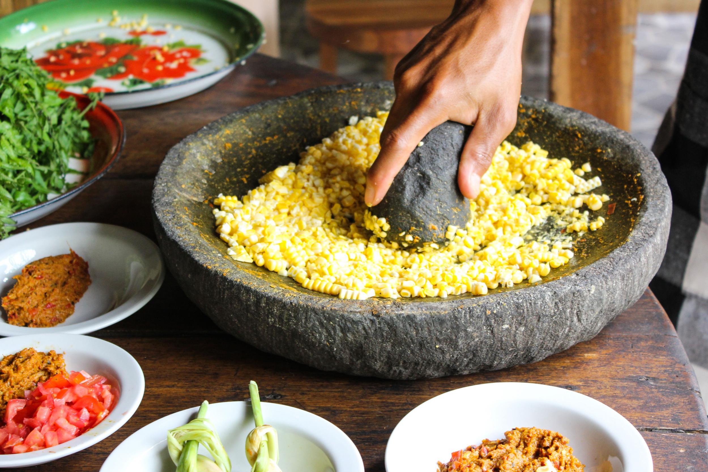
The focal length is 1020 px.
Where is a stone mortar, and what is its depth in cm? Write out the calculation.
Pixel: (407, 319)
Endpoints: (156, 231), (658, 262)
Apparent size = sqrt((658 - 156)^2 + (262 - 231)^2) = 503 px
Physical size: about 38.2 cm
Depth = focal length * physical size / apparent size = 1020 * 38.2 / 503 = 77.5 cm
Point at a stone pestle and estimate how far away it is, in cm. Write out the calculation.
Pixel: (427, 190)
Endpoints: (404, 245), (455, 122)
Apparent size = sqrt((455 - 404)^2 + (245 - 122)^2) = 133 px
Physical size: about 11.3 cm
Depth = focal length * physical size / apparent size = 1020 * 11.3 / 133 = 86.7 cm
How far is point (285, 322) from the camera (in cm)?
74.7
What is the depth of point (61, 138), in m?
1.023
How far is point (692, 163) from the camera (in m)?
1.098
